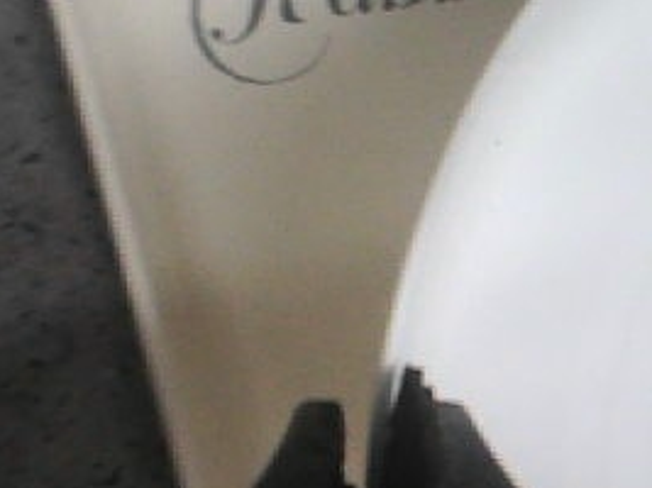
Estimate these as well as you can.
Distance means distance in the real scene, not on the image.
Q: distance between the point at [40, 315] and the point at [294, 213]? -> about 1.9in
Compute the depth of the point at [40, 315] in camera coordinates. -> about 8.0in
How far is the point at [294, 213] from where the picture was taken? -> about 8.8in
Which one's further back, the point at [103, 259] or the point at [611, 8]? -> the point at [103, 259]
What distance is the point at [536, 450] from the camera at? -> about 6.0in
In this image, which is closer: the point at [418, 369] or the point at [409, 69]? -> the point at [418, 369]
The point at [409, 69] is how far from the point at [536, 450]? -> about 4.3in
